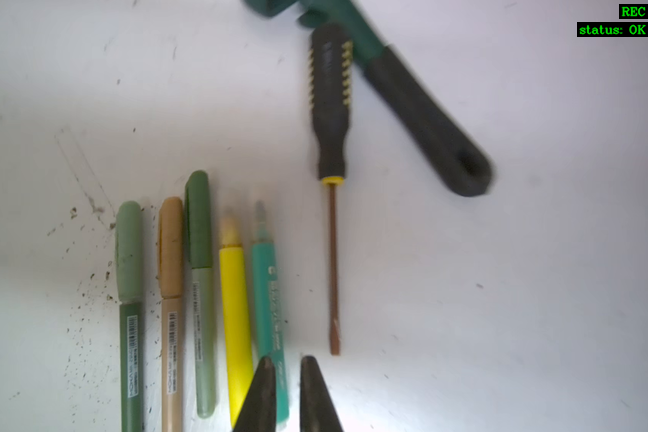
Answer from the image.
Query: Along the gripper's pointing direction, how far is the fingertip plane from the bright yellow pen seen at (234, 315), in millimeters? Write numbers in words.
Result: fifty millimetres
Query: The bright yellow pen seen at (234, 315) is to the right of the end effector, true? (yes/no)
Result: no
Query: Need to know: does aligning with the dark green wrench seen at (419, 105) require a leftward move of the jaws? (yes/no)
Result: no
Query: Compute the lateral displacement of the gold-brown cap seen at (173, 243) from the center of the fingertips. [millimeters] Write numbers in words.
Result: left: seventy millimetres
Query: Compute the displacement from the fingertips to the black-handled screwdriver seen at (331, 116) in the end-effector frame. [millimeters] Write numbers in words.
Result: right: twenty-six millimetres, up: seventy-four millimetres and forward: one hundred one millimetres
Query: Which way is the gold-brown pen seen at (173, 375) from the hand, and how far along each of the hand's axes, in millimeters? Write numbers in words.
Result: left: sixty-six millimetres, down: fifty-one millimetres and forward: thirty-six millimetres
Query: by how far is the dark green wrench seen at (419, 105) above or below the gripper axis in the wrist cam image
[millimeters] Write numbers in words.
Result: up: seventy-nine millimetres
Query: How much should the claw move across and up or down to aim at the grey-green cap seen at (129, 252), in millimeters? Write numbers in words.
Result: left: ninety-seven millimetres and up: four millimetres
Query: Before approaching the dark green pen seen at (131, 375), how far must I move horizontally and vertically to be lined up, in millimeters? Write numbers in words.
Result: left: ninety millimetres and down: fifty-one millimetres
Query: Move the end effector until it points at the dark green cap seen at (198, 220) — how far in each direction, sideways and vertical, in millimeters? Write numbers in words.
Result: left: fifty-four millimetres and up: twenty millimetres
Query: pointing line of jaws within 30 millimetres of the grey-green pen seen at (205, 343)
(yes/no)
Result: no
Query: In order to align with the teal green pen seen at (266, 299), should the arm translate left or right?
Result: left
